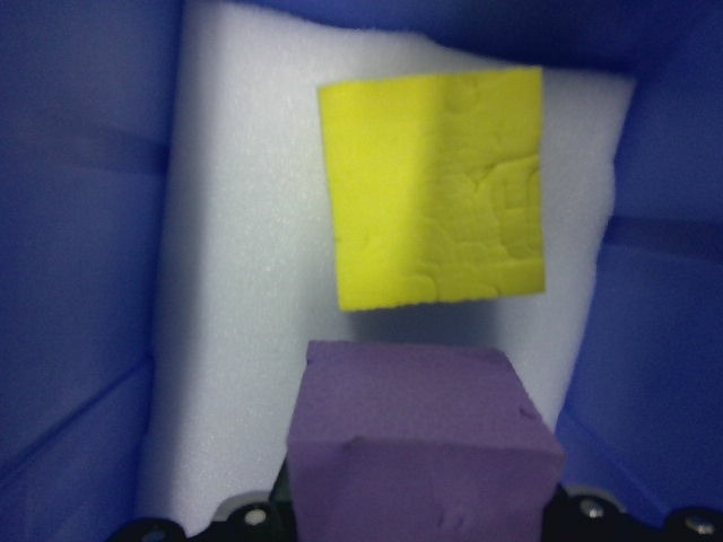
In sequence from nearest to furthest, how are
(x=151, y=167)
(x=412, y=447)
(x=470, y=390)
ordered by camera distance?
(x=412, y=447) → (x=470, y=390) → (x=151, y=167)

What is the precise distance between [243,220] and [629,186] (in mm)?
148

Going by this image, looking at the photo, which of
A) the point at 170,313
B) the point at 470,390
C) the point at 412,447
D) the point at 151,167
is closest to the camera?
the point at 412,447

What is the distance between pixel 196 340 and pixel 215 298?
19 millimetres

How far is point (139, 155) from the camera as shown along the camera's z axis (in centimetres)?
17.7

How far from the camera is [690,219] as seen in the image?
0.163 metres

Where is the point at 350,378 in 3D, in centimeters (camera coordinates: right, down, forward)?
(-0.5, 3.2, 15.4)

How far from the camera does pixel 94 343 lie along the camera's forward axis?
6.47 inches

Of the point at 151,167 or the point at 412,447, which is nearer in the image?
the point at 412,447

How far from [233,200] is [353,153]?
0.254 ft

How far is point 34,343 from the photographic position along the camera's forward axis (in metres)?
0.134

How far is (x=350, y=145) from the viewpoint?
141 millimetres

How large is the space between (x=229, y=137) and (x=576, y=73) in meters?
0.135

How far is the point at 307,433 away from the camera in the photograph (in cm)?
12.7

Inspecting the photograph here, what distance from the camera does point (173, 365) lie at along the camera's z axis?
211 mm

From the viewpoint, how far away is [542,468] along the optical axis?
123mm

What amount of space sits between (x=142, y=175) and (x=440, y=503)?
0.141 m

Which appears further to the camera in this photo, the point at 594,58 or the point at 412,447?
the point at 594,58

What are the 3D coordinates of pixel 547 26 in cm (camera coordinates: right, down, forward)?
(6.4, -8.6, 18.4)

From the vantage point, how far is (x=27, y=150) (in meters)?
0.119

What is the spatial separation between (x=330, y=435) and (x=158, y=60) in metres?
0.138

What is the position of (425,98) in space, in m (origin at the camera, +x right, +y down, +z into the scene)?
(0.016, -0.046, 0.139)

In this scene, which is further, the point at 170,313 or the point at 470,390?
the point at 170,313
